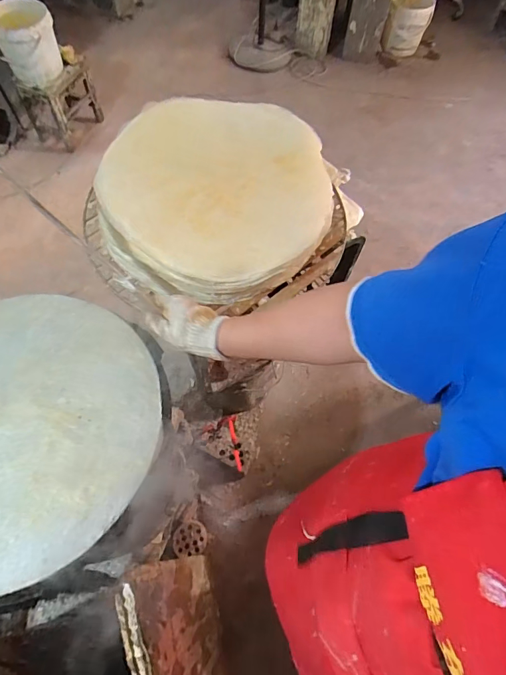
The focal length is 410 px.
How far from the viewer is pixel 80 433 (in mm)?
518

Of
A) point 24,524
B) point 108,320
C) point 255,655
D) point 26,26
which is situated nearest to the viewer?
point 24,524

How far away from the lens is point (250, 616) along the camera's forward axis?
116.9 centimetres

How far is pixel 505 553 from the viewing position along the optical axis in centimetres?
22.5

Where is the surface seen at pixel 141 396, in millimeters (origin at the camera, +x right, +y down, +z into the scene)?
(-150, 79, 548)

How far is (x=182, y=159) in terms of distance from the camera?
2.229 feet

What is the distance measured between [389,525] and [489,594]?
16.8 centimetres

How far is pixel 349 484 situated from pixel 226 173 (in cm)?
52.4

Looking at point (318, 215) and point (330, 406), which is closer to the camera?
point (318, 215)

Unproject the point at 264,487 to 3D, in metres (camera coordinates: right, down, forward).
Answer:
(0.038, 0.491, 1.327)

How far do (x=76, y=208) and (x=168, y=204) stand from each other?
1381 millimetres

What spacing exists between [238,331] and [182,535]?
927 millimetres

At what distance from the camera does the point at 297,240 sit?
0.66 m

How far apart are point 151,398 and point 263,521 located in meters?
0.93

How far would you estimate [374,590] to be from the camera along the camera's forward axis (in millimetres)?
391

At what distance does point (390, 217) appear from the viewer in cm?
196.1

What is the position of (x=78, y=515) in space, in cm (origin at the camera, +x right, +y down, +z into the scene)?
(-20.5, 20.9, 47.7)

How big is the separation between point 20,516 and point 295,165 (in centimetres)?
67.5

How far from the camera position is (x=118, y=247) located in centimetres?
65.3

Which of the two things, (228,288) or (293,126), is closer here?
(228,288)

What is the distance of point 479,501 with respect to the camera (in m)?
0.24

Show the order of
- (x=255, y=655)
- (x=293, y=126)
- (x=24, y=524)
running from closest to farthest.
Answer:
(x=24, y=524) → (x=293, y=126) → (x=255, y=655)
